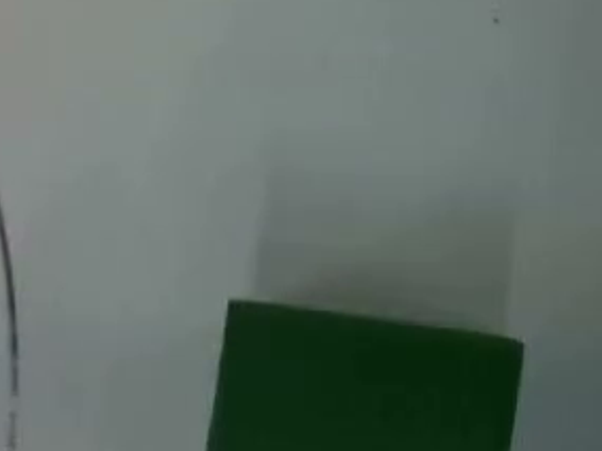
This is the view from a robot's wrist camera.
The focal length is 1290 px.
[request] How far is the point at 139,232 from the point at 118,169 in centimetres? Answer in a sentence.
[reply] The Euclidean distance from the point at 139,232 to the point at 118,169 measures 1.4 centimeters.
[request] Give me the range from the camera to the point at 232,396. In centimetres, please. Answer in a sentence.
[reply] Relative to the camera, the point at 232,396 sits at a depth of 20.9 centimeters.
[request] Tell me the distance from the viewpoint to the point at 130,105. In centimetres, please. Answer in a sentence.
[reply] From where the picture was taken, the point at 130,105 is about 27.0 centimeters away.
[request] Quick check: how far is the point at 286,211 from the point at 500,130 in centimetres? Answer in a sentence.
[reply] Measured point to point, the point at 286,211 and the point at 500,130 are 4.7 centimeters apart.
